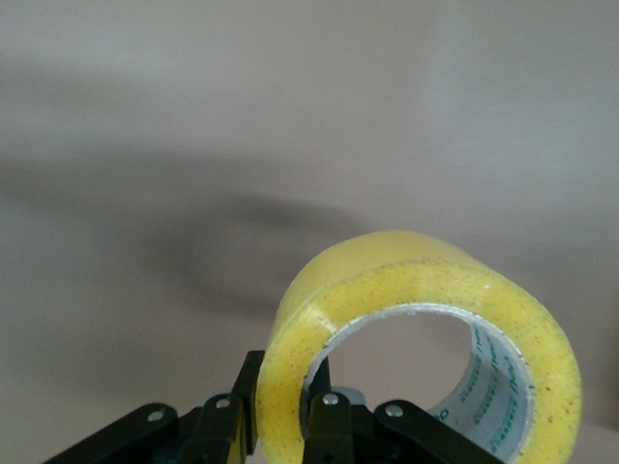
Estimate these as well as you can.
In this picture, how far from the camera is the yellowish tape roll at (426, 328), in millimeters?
approximately 340 millimeters
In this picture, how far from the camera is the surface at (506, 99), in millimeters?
approximately 296 millimeters
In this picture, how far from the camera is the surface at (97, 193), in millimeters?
approximately 355 millimeters
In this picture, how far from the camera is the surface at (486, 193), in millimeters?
approximately 312 millimeters
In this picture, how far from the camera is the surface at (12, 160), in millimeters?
approximately 359 millimeters
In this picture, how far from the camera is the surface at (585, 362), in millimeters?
approximately 329 millimeters
